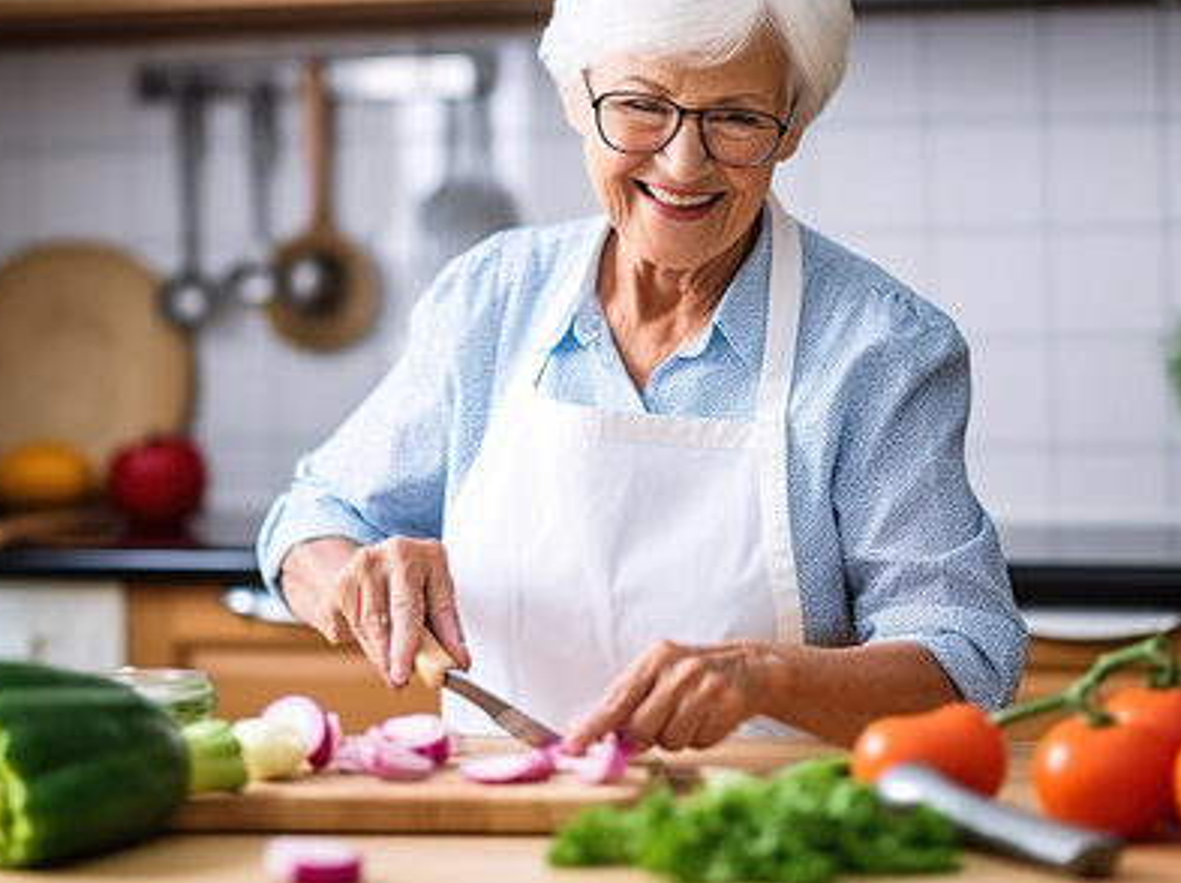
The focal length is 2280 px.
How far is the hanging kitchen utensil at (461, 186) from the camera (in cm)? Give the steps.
Edge pixels: (444, 102), (444, 266)
Real size ≈ 23.2 cm
Apparent size = 266 − 102 = 164 px
Depth = focal length × real size ÷ apparent size = 2280 × 23.2 ÷ 164 = 322.5 cm
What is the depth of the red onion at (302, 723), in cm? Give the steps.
Edge pixels: (270, 702), (327, 765)
Real size ≈ 5.8 cm
Apparent size = √((327 − 270)² + (765 − 702)²) = 85 px
Depth = focal length × real size ÷ apparent size = 2280 × 5.8 ÷ 85 = 155.6 cm
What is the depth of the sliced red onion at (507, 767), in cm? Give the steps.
Edge pixels: (459, 772), (555, 763)
Real size ≈ 6.3 cm
Apparent size = √((555 − 459)² + (772 − 763)²) = 96 px
Depth = focal length × real size ÷ apparent size = 2280 × 6.3 ÷ 96 = 149.6 cm
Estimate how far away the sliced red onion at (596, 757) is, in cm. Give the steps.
Edge pixels: (561, 771), (623, 742)
Real size ≈ 4.4 cm
Apparent size = √((623 − 561)² + (771 − 742)²) = 68 px
Depth = focal length × real size ÷ apparent size = 2280 × 4.4 ÷ 68 = 147.5 cm
